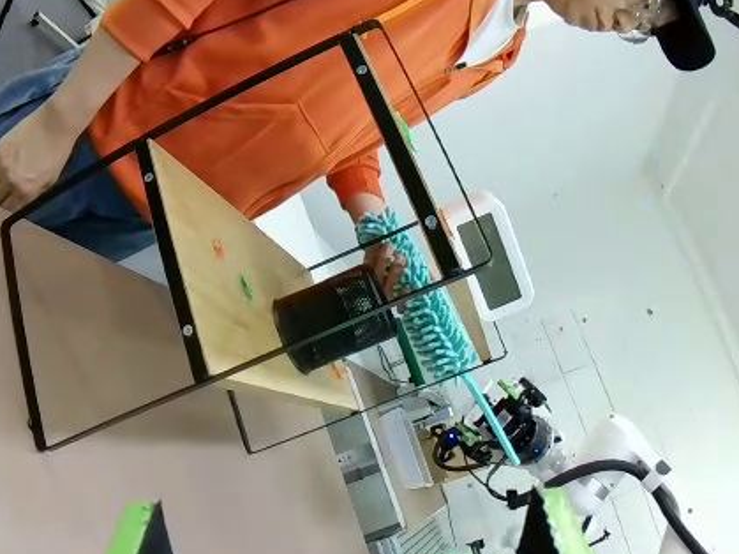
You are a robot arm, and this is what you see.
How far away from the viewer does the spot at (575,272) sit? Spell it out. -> Three hundred fifty-two centimetres
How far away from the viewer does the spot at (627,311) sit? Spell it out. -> Three hundred forty-three centimetres
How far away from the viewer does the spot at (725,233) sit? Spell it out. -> Two hundred eighty-seven centimetres
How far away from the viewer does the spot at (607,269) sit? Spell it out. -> Three hundred forty-nine centimetres
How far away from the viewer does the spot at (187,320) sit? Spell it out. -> Forty-one centimetres
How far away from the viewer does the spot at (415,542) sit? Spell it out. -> Two hundred fourteen centimetres
